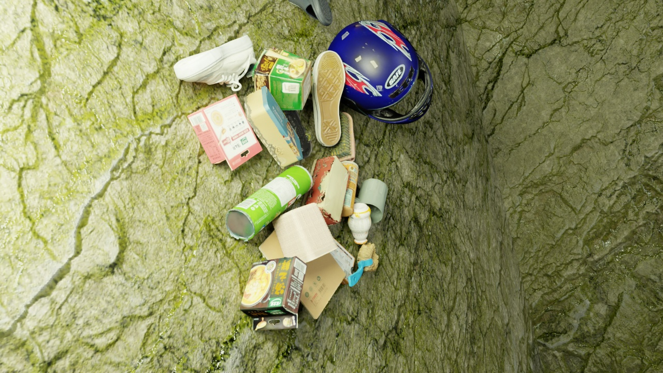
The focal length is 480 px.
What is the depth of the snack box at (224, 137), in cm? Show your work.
Opposite edges: (209, 105), (239, 165)
Physical size across the view ≈ 13.4 cm
Apparent size = sqrt((239 - 209)^2 + (165 - 105)^2) = 67 px
Distance from the camera = focal length * physical size / apparent size = 480 * 13.4 / 67 = 96.0 cm
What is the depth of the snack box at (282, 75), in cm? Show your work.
Opposite edges: (282, 50), (283, 110)
Physical size across the view ≈ 13.2 cm
Apparent size = sqrt((283 - 282)^2 + (110 - 50)^2) = 60 px
Distance from the camera = focal length * physical size / apparent size = 480 * 13.2 / 60 = 105.6 cm
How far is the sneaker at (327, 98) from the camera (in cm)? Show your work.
Opposite edges: (328, 50), (328, 146)
Physical size across the view ≈ 25.0 cm
Apparent size = 146 - 50 = 96 px
Distance from the camera = focal length * physical size / apparent size = 480 * 25.0 / 96 = 125.0 cm
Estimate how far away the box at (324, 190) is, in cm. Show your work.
Opposite edges: (337, 157), (326, 223)
Physical size across the view ≈ 16.4 cm
Apparent size = sqrt((337 - 326)^2 + (223 - 157)^2) = 67 px
Distance from the camera = focal length * physical size / apparent size = 480 * 16.4 / 67 = 117.5 cm
